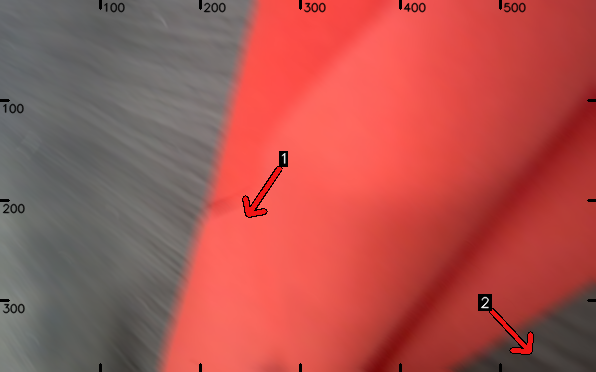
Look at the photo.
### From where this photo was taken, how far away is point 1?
About 3.8 inches

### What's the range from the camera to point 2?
About 2.6 inches

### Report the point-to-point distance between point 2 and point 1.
About 2.3 inches

